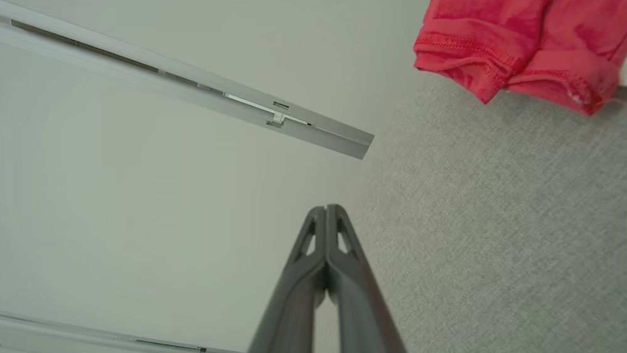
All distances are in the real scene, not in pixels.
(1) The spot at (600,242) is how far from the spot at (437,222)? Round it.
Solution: approx. 11 cm
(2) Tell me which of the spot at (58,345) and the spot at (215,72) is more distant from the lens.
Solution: the spot at (58,345)
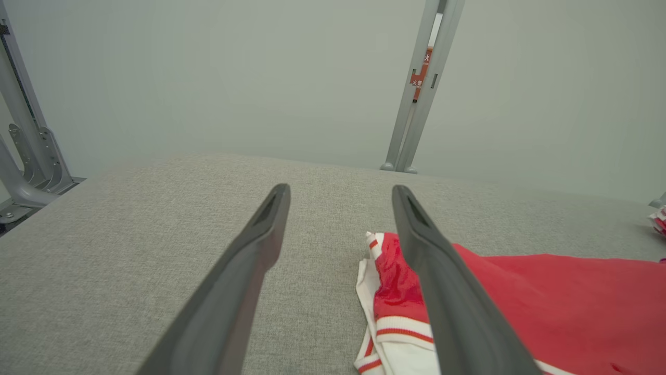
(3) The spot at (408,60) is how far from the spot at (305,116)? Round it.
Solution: approx. 29 cm
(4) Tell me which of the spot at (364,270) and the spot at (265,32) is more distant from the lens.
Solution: the spot at (265,32)
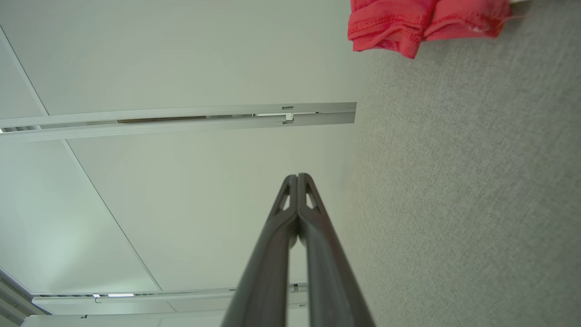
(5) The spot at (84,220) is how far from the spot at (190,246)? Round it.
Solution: approx. 46 cm
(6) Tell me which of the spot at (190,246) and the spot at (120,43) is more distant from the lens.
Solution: the spot at (190,246)
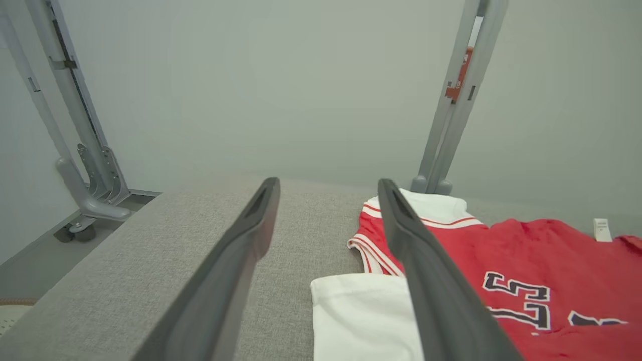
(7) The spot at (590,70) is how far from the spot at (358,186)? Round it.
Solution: approx. 60 cm
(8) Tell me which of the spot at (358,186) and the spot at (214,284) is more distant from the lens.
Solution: the spot at (358,186)
